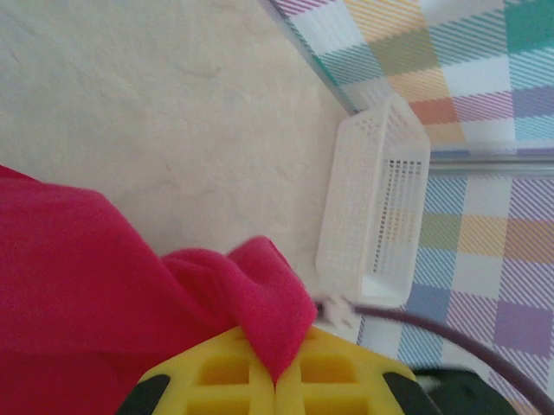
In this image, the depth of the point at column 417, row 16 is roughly 446 millimeters.
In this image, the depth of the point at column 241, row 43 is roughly 418 millimeters.
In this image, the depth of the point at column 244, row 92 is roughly 428 millimeters.
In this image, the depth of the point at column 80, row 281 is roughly 179 millimeters.
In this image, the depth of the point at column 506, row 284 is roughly 687 millimeters.
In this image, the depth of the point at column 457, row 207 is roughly 785 millimeters.
